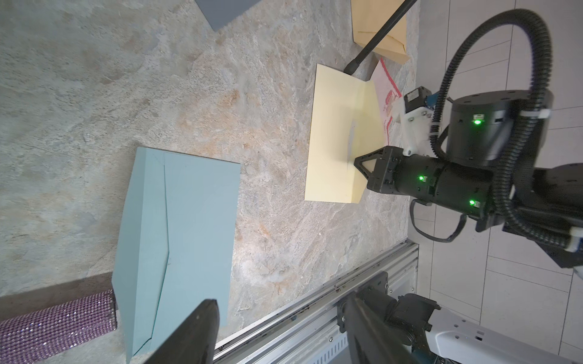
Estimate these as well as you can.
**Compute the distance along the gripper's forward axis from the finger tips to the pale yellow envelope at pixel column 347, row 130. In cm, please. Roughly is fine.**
35 cm

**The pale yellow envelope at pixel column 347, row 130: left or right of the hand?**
Right

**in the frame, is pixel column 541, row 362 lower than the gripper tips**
Yes

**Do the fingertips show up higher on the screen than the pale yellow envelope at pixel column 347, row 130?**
No

